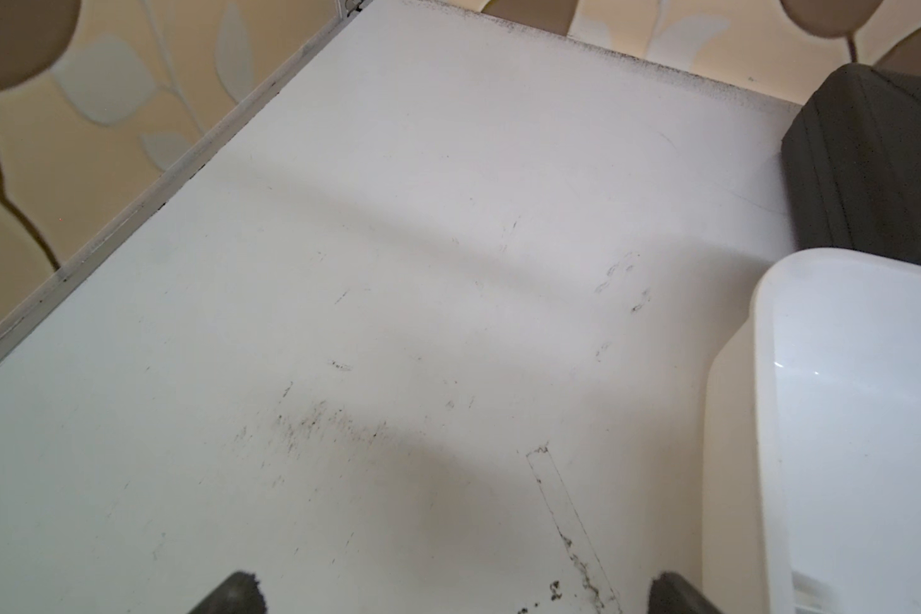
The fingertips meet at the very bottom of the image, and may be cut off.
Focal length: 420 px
**Question:** Measured only along the gripper's pointing direction, how far away from the fingertips is the white storage box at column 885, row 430? Report lengths in cm.
**Answer:** Estimated 12.4 cm.

**Question:** Do I correct left or right to get aligned with the white storage box?
**Answer:** Right, that's it.

